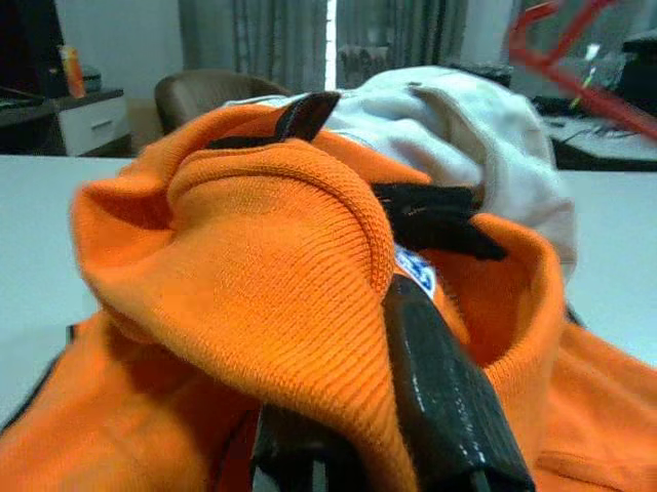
d_depth(the surface at (115, 407), the surface at (278, 152)) (cm) ... 3.9
d_depth(the surface at (553, 270), the surface at (325, 203)) (cm) ... 3.6
d_depth(the surface at (84, 419), the surface at (239, 314)) (cm) ... 6.2
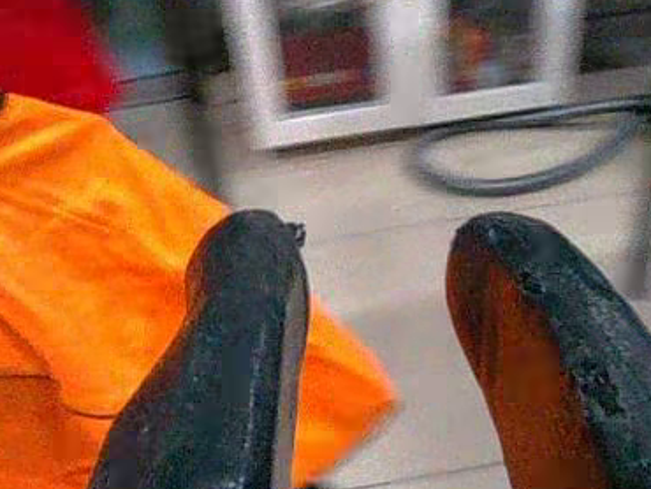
d_depth(the surface at (36, 393), the surface at (226, 313)) (cm) ... 32.7
d_depth(the surface at (90, 131), the surface at (546, 255)) (cm) ... 29.6
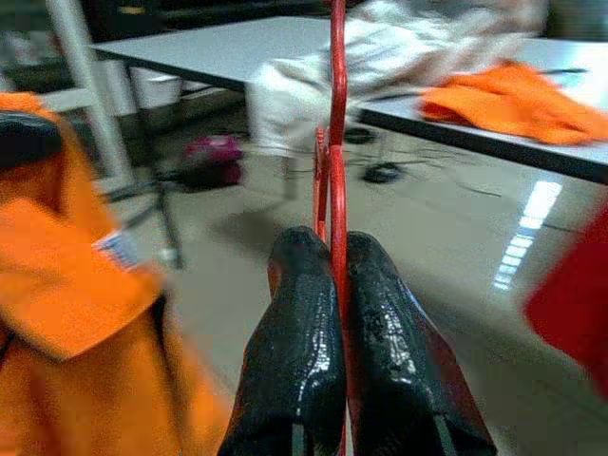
d_depth(the surface at (530, 152), the surface at (28, 117)) (cm) ... 19.6
d_depth(the surface at (480, 26), the surface at (99, 321)) (cm) ... 29.4
